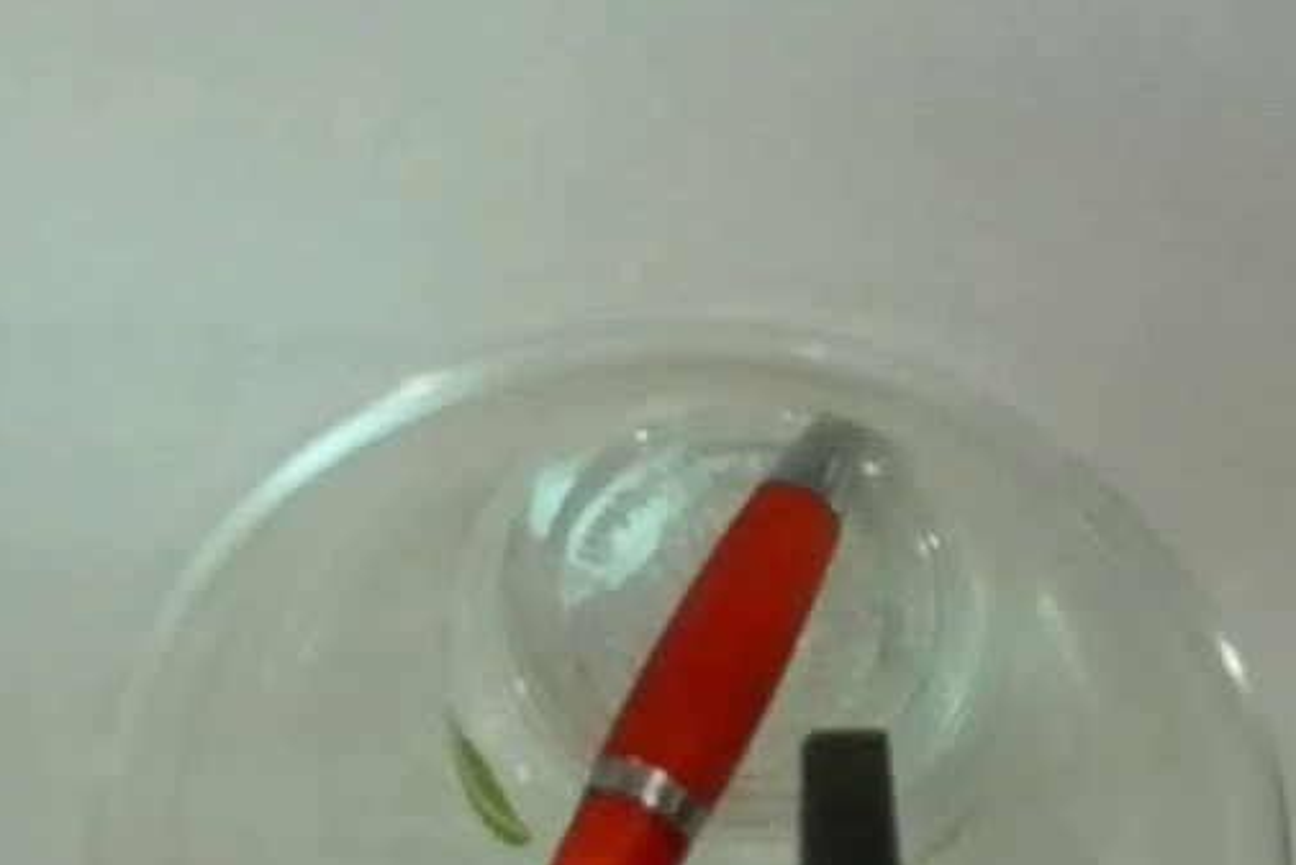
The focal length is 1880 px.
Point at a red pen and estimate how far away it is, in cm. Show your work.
Position in the image: (714, 673)
Opposite edges: (643, 669), (756, 729)
Apparent size = √((756 - 643)² + (729 - 669)²) = 128 px
True size ≈ 1.3 cm
Depth = focal length × true size / apparent size = 1880 × 1.3 / 128 = 19.1 cm
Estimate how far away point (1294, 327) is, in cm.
20.8
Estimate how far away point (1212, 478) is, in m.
0.214
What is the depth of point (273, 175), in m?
0.204
